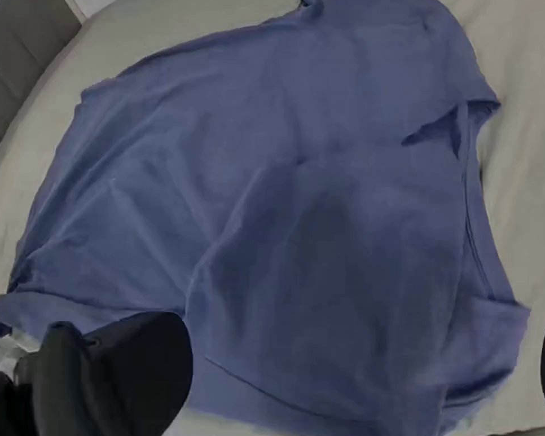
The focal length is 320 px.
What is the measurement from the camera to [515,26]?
0.775ft

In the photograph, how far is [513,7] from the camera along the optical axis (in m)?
0.248

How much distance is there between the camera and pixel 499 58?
9.03 inches

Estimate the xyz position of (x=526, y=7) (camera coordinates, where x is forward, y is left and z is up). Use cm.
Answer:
(24.1, -29.7, 25.7)

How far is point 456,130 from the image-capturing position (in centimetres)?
21.0

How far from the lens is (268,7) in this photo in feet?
1.410

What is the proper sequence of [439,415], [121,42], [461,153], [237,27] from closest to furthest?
[439,415]
[461,153]
[237,27]
[121,42]

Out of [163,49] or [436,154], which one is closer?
[436,154]

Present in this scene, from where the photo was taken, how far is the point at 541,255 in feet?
0.520

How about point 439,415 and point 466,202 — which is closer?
point 439,415

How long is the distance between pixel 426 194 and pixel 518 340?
11.5 cm

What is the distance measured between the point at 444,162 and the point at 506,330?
0.126 metres

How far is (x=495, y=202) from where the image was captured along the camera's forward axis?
0.612 feet

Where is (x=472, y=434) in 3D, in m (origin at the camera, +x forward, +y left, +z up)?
(0.140, -0.106, -0.138)

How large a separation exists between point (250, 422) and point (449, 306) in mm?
152

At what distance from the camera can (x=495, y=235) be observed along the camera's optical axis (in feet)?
0.588

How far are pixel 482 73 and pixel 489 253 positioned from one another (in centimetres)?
17.4

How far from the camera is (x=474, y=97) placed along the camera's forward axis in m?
0.213

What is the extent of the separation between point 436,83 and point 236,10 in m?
0.390

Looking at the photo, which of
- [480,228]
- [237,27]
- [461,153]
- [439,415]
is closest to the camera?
[439,415]

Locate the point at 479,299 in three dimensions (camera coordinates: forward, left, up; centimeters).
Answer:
(16.0, -11.9, -5.4)

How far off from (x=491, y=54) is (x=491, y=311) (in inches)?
9.92

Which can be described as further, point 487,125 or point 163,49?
point 163,49
